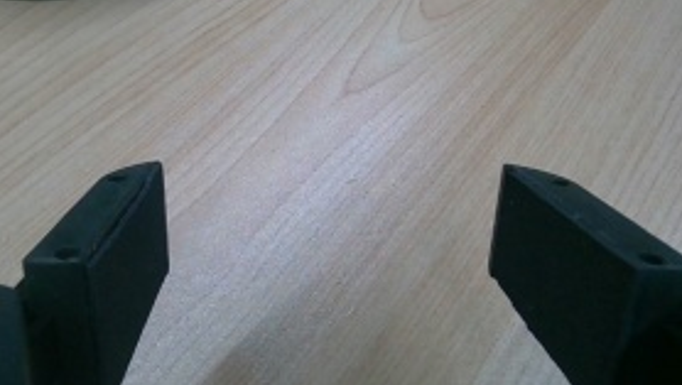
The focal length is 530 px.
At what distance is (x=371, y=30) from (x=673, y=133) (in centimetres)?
9.5

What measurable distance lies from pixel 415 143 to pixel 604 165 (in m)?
0.052

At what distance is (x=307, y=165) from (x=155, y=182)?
0.065 meters

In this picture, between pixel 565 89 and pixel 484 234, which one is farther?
pixel 565 89

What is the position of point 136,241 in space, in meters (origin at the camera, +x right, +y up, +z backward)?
(-0.032, -0.008, -0.081)

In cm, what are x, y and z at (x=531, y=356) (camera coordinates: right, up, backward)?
(4.2, -3.6, -12.5)

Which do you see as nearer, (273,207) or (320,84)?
(273,207)

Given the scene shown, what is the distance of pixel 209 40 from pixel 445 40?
81 mm

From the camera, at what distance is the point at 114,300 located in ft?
0.237

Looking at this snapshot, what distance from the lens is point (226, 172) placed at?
0.149 metres

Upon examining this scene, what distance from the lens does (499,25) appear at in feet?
0.616

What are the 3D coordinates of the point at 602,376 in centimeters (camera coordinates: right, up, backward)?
(3.4, -2.4, -7.6)

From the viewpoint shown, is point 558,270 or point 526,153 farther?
point 526,153

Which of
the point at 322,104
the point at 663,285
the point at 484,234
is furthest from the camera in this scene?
the point at 322,104

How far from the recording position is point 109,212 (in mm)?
77

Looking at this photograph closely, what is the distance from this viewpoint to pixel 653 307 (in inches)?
2.76

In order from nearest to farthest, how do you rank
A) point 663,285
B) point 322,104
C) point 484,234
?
point 663,285
point 484,234
point 322,104

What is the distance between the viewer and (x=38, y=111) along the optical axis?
15.9 centimetres

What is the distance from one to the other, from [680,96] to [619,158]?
0.034 m

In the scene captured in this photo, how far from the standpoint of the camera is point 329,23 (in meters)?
0.186

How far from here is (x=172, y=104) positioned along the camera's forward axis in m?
0.163

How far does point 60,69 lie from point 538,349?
0.164 metres

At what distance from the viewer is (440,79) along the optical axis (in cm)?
17.2
